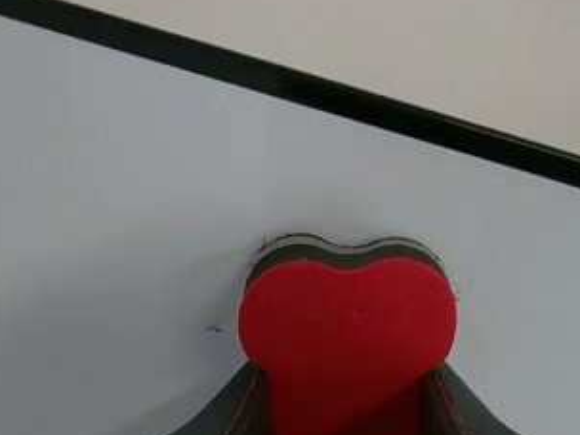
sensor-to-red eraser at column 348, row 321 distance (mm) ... 128
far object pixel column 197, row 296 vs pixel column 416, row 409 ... pixel column 197, row 296
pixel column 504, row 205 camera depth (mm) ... 151
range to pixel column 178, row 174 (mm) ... 154
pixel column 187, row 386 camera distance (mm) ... 160
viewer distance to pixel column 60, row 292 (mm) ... 160
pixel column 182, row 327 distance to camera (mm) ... 160
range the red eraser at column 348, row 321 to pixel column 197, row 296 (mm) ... 42
